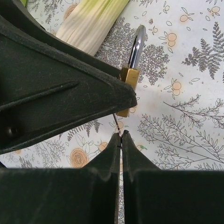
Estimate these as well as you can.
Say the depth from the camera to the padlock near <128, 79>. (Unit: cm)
approx. 11.0 cm

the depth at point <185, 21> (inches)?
approx. 8.2 in

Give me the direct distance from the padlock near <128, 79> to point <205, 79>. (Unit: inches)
approx. 5.1 in

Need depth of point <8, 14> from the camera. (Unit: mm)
approx. 115 mm

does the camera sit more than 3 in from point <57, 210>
no

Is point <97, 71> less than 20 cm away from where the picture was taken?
yes

